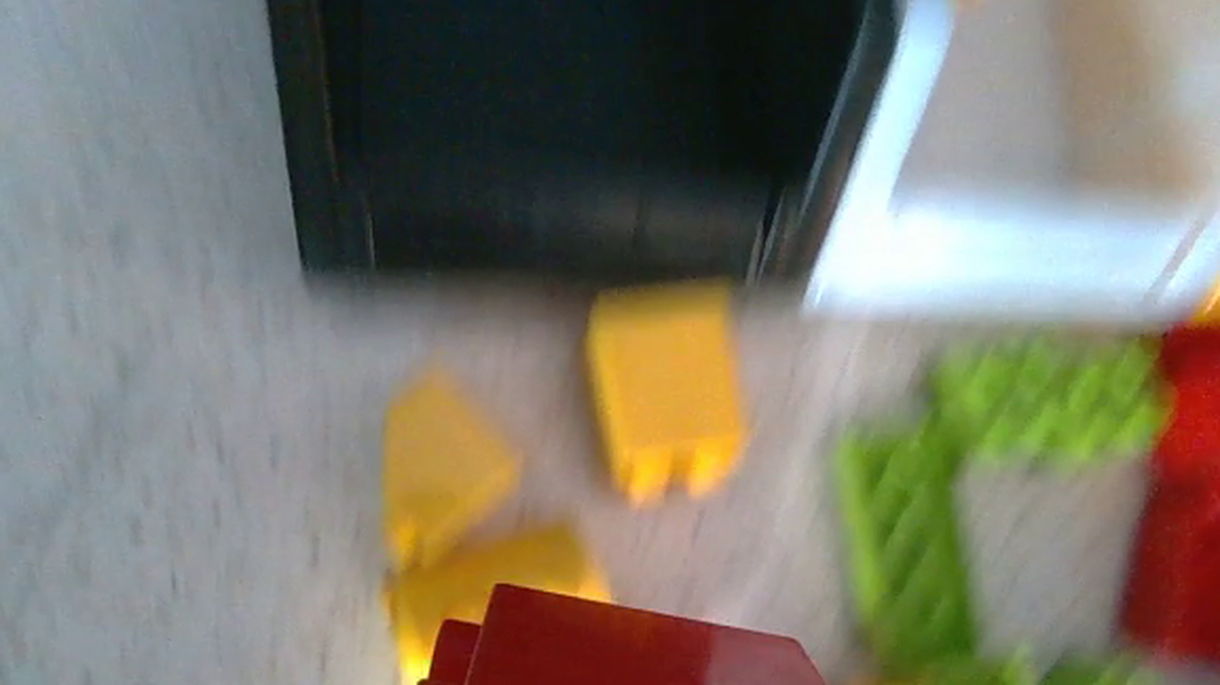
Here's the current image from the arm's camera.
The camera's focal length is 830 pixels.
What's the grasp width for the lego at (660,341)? 35mm
